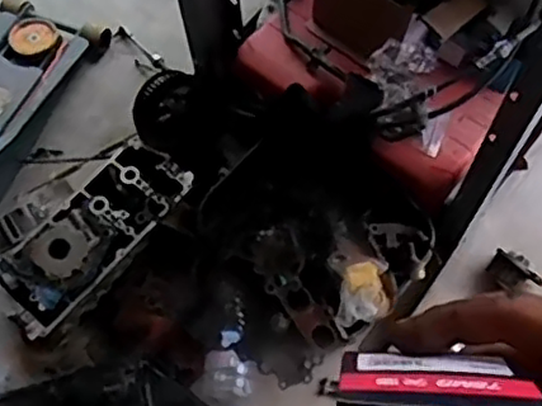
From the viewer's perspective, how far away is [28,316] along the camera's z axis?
1251 mm

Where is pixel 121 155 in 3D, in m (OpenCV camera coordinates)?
(-0.291, -0.092, 1.391)

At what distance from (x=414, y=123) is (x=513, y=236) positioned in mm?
326

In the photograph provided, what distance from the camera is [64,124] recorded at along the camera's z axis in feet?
5.071

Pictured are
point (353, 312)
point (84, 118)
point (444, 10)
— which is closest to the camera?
point (353, 312)

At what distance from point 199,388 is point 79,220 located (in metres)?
0.376

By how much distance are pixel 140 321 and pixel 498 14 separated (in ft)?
2.839

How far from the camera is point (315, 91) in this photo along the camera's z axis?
1375 mm

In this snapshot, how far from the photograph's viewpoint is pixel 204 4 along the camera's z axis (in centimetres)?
133.7

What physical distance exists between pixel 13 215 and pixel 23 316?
0.778 ft

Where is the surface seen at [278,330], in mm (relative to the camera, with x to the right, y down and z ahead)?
(13, 218, 1232)

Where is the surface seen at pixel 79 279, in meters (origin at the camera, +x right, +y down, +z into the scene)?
(-0.343, 0.138, 1.281)

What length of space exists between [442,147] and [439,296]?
0.295 metres

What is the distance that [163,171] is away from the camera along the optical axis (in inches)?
54.08

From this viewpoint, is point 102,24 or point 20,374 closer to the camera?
point 20,374

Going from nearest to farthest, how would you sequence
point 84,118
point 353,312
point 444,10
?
point 353,312 → point 444,10 → point 84,118

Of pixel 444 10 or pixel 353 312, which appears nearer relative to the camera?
pixel 353 312

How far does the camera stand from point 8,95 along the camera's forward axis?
1.505 meters

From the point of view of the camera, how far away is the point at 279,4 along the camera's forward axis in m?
1.490

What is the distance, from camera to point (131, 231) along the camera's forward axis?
1.320 meters

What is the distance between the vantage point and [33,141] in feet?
4.954

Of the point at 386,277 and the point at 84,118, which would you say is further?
the point at 84,118

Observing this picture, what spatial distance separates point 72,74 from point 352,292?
825 mm
